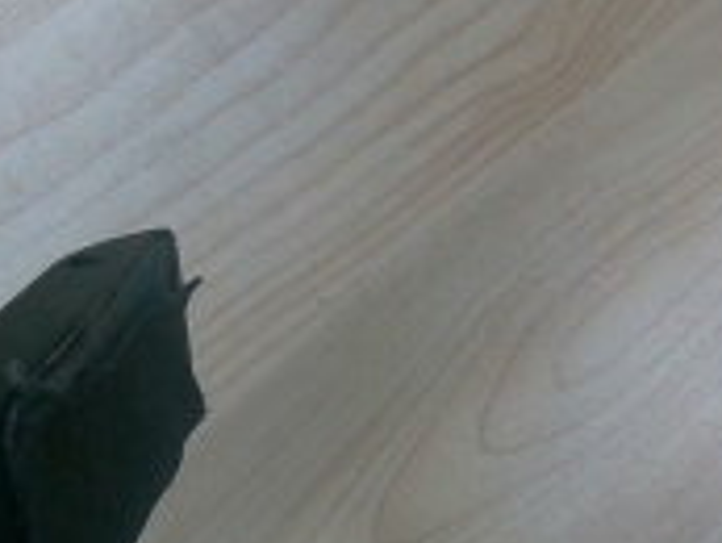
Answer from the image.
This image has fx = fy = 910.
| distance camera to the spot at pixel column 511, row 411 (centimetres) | 19 |
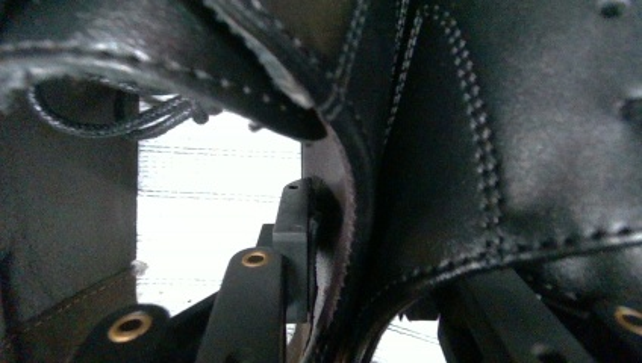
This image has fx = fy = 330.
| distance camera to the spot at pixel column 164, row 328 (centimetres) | 6 |
